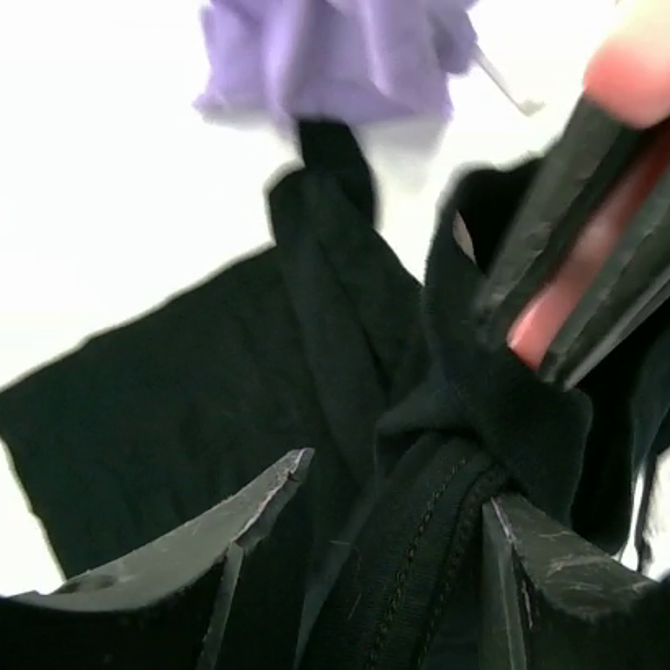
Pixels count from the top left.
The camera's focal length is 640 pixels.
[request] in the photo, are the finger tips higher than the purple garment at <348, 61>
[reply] no
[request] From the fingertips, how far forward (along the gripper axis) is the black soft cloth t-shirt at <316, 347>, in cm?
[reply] approx. 24.3 centimetres
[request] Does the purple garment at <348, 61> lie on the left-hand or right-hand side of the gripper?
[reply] left
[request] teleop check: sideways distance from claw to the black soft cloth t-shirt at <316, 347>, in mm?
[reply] 68 millimetres left
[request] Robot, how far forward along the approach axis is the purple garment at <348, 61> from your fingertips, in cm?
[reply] approx. 40.5 centimetres
